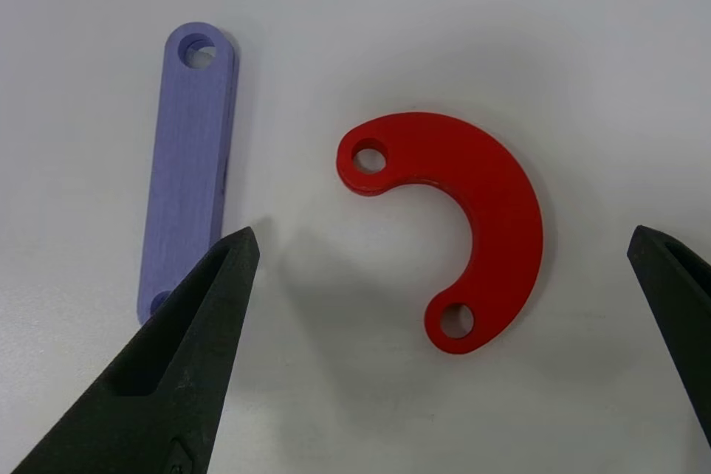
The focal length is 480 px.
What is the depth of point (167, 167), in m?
0.129
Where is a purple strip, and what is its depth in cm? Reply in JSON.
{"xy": [187, 162], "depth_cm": 12.9}
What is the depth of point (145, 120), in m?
0.138
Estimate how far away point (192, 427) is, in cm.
8.1
